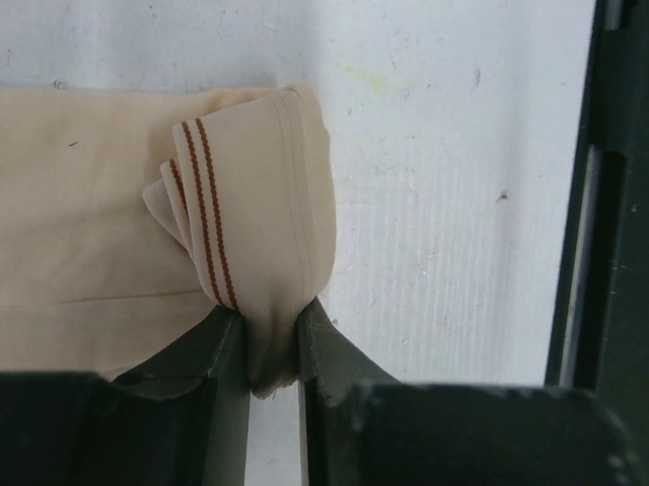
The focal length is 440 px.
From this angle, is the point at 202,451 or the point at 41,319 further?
the point at 41,319

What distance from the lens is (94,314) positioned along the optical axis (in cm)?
13.1

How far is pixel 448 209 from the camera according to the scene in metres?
0.183

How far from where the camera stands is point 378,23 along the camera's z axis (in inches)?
6.35

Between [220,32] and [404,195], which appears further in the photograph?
[404,195]

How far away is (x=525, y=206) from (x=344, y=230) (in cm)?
8.7

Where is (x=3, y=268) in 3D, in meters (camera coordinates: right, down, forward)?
(-0.094, 0.008, 0.120)

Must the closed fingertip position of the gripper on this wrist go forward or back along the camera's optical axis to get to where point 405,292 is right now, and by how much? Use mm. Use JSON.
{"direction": "forward", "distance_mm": 32}

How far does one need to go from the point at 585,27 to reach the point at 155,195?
0.193 meters

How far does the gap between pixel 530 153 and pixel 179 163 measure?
0.500ft

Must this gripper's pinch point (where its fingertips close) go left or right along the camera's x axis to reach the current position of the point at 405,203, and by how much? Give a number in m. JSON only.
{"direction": "right", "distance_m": 0.048}

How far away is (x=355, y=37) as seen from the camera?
159 mm

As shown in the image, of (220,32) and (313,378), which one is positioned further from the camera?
(220,32)

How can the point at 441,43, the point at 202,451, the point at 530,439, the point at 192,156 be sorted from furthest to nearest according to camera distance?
the point at 441,43 > the point at 192,156 > the point at 202,451 > the point at 530,439

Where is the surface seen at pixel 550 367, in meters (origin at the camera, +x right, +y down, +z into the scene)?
(0.108, 0.060, 0.218)

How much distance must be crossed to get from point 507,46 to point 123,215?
162 millimetres

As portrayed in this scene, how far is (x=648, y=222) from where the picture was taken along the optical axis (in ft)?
0.746

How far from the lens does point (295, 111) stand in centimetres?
11.6

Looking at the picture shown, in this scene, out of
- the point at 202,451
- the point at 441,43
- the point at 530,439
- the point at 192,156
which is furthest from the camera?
the point at 441,43

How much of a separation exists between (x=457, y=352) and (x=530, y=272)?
5.0 cm

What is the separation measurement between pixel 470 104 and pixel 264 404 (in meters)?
0.143

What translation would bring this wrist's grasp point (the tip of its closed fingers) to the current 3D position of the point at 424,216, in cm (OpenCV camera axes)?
(5.6, -3.0, 3.1)

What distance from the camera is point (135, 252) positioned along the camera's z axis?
0.435ft

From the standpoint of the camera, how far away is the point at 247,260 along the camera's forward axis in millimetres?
113

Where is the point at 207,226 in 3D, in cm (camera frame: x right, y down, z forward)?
(-3.0, -0.4, 11.0)

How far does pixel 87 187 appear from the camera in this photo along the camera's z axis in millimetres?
124

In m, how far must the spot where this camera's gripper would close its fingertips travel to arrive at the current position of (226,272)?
0.039
